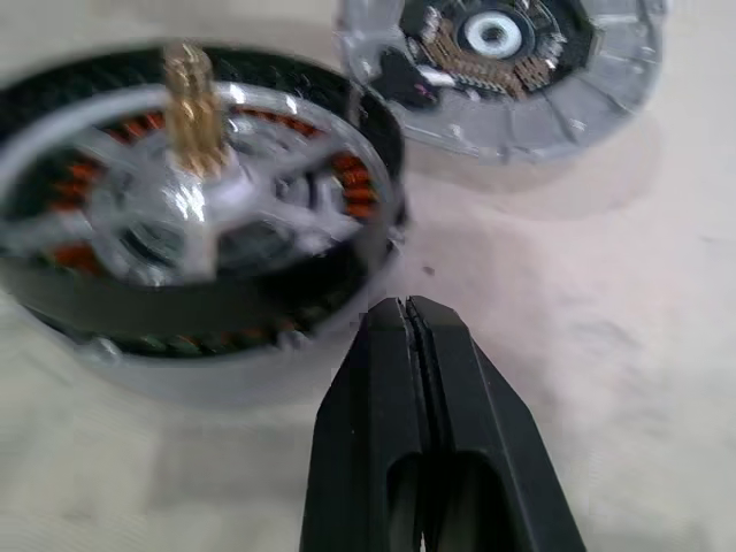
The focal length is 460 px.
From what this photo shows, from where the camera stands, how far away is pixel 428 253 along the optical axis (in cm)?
13.5

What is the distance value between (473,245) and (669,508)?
3.21 inches

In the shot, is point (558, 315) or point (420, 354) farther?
point (558, 315)

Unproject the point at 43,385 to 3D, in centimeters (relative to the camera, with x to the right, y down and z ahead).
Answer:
(-7.4, 2.5, 10.4)

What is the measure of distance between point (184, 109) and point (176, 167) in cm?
1.5

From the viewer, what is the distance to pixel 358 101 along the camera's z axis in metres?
0.122

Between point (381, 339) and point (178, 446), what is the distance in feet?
0.187

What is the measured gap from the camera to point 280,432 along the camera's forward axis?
103 mm

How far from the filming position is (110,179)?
0.346ft

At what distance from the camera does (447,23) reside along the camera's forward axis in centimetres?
13.5

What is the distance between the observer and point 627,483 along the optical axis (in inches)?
4.20

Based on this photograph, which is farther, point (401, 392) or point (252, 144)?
point (252, 144)

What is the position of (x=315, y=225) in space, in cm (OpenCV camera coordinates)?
(-1.1, -1.2, 10.8)

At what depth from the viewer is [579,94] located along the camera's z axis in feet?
0.423

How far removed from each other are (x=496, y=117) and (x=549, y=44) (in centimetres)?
3.1

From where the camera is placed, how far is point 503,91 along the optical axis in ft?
0.429

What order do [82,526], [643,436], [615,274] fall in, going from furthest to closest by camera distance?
[615,274] > [643,436] > [82,526]

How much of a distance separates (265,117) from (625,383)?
0.400 feet

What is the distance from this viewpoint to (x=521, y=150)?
12.2 cm

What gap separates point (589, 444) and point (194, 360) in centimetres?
9.4

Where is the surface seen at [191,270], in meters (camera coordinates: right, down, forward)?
(-0.036, -0.001, 0.095)

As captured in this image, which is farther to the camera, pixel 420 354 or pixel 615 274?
pixel 615 274

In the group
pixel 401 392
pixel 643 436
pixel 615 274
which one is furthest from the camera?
pixel 615 274
